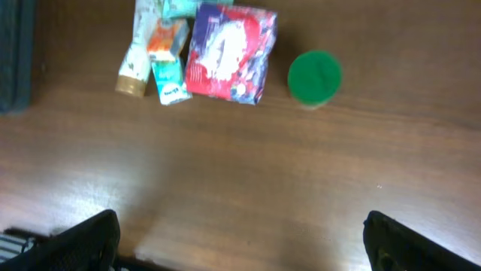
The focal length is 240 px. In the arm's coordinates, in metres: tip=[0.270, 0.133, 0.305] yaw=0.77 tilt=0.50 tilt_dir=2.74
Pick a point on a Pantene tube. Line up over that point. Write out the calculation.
Pantene tube: pixel (134, 72)
Where the gripper would land: (279, 161)
Gap right in the picture ≈ -0.241 m
Gap up in the picture ≈ 0.148 m
Picture right, in the arm's axes = (cos(yaw), sin(yaw)) = (cos(0.77), sin(0.77)) = (0.718, 0.696)
Picture up, in the arm's axes = (-sin(yaw), cos(yaw)) = (-0.696, 0.718)
Move = gap right × picture right + gap up × picture up = -0.241 × (0.718, 0.696) + 0.148 × (-0.696, 0.718) = (-0.276, -0.061) m
New position = tip + move = (0.270, 0.133) + (-0.276, -0.061) = (-0.006, 0.072) m
Distance to move = √((-0.276)² + (-0.061)²) = 0.283 m
Already lined up (within 0.02 m)? 0.283 ≥ 0.02, so no
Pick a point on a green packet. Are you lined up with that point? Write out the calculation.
Green packet: pixel (167, 71)
Where the gripper would land: (279, 161)
Gap right in the picture ≈ -0.184 m
Gap up in the picture ≈ 0.151 m
Picture right, in the arm's axes = (cos(yaw), sin(yaw)) = (cos(0.77), sin(0.77)) = (0.718, 0.696)
Picture up, in the arm's axes = (-sin(yaw), cos(yaw)) = (-0.696, 0.718)
Move = gap right × picture right + gap up × picture up = -0.184 × (0.718, 0.696) + 0.151 × (-0.696, 0.718) = (-0.237, -0.020) m
New position = tip + move = (0.270, 0.133) + (-0.237, -0.020) = (0.033, 0.113) m
Distance to move = √((-0.237)² + (-0.020)²) = 0.238 m
Lined up (within 0.02 m)? 0.238 ≥ 0.02, so no
